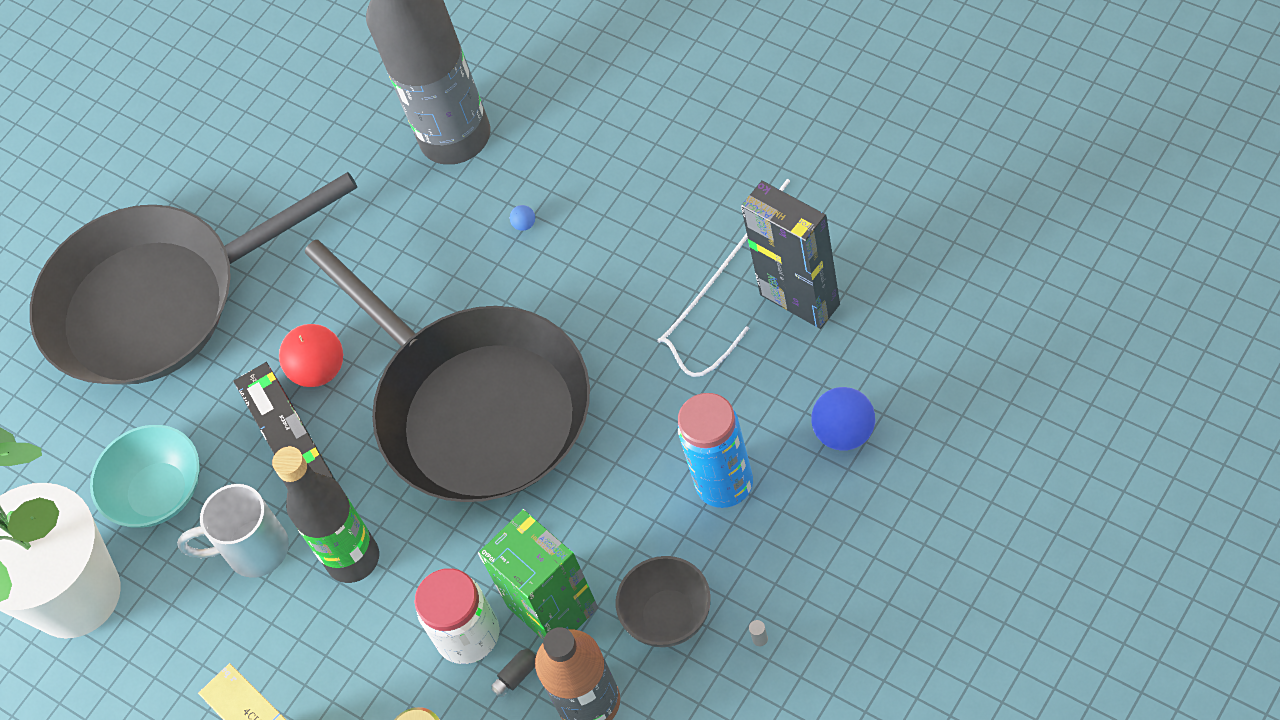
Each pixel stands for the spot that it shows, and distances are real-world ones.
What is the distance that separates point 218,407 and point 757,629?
0.685m

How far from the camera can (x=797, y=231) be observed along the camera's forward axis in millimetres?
2181

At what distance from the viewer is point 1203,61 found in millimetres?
2422

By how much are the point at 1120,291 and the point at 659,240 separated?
1.684 ft

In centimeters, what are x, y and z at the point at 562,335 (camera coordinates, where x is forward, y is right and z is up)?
(232.8, -8.4, 2.7)

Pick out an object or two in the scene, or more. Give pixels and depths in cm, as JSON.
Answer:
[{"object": "box", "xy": [538, 576], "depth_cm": 208.3}]

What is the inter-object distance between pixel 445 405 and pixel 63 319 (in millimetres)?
487

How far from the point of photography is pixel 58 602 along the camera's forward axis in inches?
86.00

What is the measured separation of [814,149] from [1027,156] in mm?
240

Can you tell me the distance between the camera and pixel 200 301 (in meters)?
2.476

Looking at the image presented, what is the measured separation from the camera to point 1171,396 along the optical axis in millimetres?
2224

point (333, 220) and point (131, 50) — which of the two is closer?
point (333, 220)

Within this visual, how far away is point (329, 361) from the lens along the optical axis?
235.5 centimetres

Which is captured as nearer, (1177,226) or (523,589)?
(523,589)

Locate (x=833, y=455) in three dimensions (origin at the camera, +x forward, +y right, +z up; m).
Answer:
(2.253, 0.204, -0.101)

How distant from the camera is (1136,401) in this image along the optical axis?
222.7 centimetres

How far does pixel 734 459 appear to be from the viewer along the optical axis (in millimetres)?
2160

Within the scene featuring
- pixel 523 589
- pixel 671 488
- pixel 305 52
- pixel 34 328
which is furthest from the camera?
pixel 305 52
